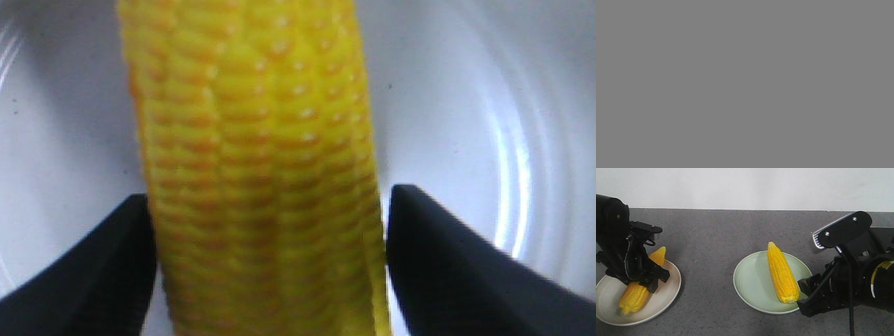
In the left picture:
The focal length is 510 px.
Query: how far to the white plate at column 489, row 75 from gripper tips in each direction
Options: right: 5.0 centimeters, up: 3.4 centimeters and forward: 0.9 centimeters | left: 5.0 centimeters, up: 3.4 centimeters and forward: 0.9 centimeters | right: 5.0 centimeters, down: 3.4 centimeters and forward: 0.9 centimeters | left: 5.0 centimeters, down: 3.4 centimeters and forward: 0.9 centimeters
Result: right: 5.0 centimeters, up: 3.4 centimeters and forward: 0.9 centimeters
